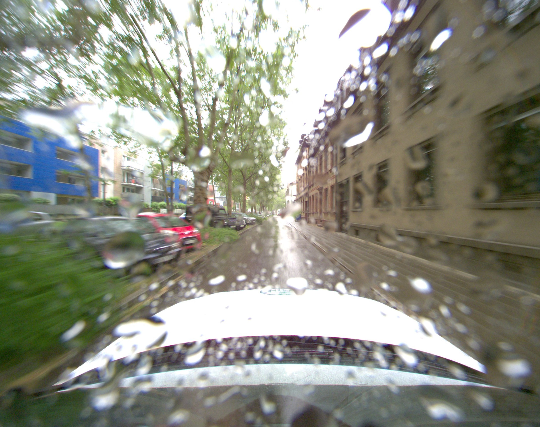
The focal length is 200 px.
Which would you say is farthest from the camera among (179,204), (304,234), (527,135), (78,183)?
(179,204)

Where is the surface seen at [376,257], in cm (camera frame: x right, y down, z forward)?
(332, 145, 655)

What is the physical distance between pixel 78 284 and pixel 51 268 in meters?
0.55

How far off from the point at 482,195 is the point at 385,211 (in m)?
3.88

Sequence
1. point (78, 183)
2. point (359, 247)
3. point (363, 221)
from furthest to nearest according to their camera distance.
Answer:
point (78, 183), point (363, 221), point (359, 247)

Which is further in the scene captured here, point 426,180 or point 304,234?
point 304,234

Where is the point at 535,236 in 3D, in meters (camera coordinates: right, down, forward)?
(4.48, 0.40, 3.46)

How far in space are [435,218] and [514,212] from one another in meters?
1.86

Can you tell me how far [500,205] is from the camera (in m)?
3.90

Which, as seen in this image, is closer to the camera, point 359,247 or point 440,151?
point 440,151

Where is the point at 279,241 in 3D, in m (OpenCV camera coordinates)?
(0.31, 1.57, 10.84)

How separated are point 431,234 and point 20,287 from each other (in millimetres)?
8055

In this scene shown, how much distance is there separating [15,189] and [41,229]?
28.0m

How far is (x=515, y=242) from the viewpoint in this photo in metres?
3.73

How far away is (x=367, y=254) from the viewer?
7.06m

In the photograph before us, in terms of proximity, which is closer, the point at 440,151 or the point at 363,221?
the point at 440,151

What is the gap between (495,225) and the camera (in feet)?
13.4

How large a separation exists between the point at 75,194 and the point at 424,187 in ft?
118

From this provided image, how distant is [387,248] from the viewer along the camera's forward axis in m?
7.92

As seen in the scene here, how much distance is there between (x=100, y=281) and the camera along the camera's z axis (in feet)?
10.1

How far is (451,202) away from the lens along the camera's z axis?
16.8ft

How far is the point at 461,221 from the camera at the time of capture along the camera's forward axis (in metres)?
4.81

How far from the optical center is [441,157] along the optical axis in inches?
212
